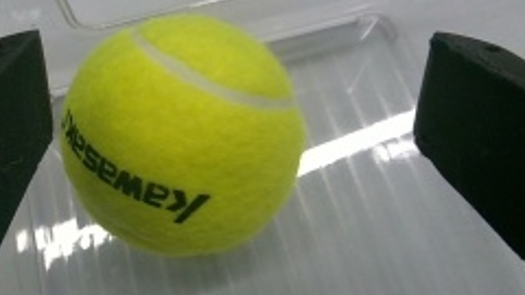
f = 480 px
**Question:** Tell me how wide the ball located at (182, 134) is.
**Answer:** 2.2 in

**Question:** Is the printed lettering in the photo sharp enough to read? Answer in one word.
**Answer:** Yes

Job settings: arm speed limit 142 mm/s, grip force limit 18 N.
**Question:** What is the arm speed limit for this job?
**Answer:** The arm speed limit is 142 mm/s.

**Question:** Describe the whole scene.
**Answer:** A yellow tennis ball with dark lettering and a pale curved seam sits in a clear plastic container. Dark gripper fingers show at the left and right edges. Bright reflections shine off the ridged plastic.

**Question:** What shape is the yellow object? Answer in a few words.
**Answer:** Round, like a sphere

